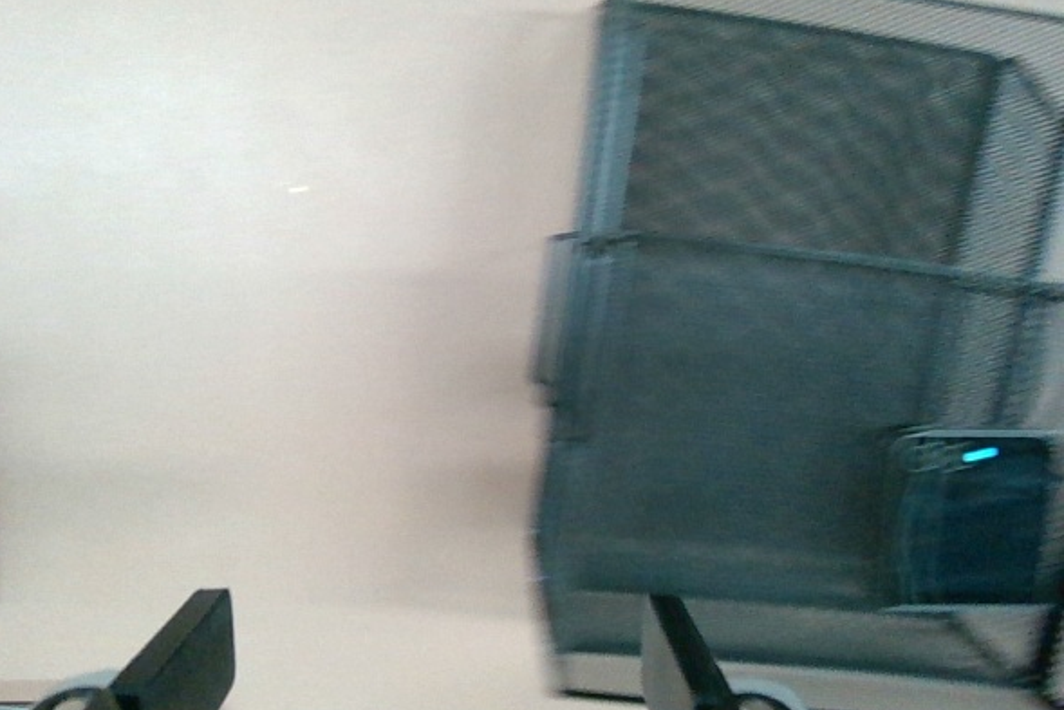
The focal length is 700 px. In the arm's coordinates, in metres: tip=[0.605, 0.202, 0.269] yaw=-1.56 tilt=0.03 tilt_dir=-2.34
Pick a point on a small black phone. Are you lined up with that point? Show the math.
Small black phone: pixel (972, 539)
Spot straight below the gripper: (461, 394)
Error right in the image ≈ 0.230 m
Error up in the image ≈ -0.043 m
Image right, in the arm's axes = (cos(yaw), sin(yaw)) = (cos(-1.56), sin(-1.56)) = (0.011, -1.000)
Image up, in the arm's axes = (-sin(yaw), cos(yaw)) = (1.000, 0.011)
Move = error right × image right + error up × image up = 0.230 × (0.011, -1.000) + (-0.043) × (1.000, 0.011) = (-0.040, -0.230) m
New position = tip + move = (0.605, 0.202) + (-0.040, -0.230) = (0.565, -0.028) m
Distance to move = √((-0.040)² + (-0.230)²) = 0.233 m
Lined up (within 0.02 m)? 0.233 ≥ 0.02, so no
